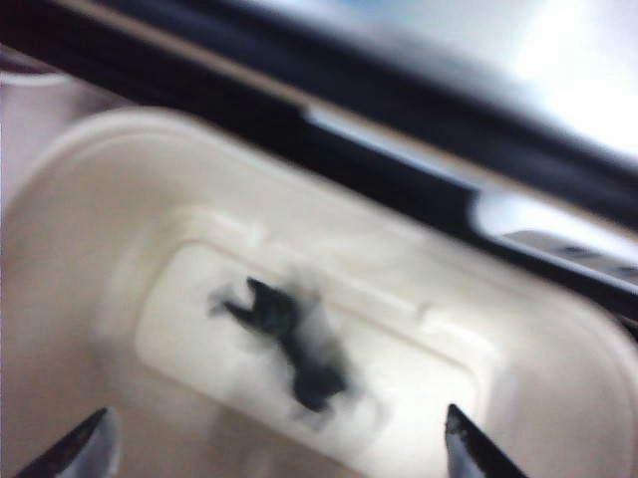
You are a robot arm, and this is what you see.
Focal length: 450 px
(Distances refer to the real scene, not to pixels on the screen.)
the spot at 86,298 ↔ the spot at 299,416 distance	8 cm
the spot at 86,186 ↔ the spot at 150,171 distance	2 cm
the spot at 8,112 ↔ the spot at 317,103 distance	17 cm
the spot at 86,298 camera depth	16 cm
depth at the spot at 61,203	13 cm
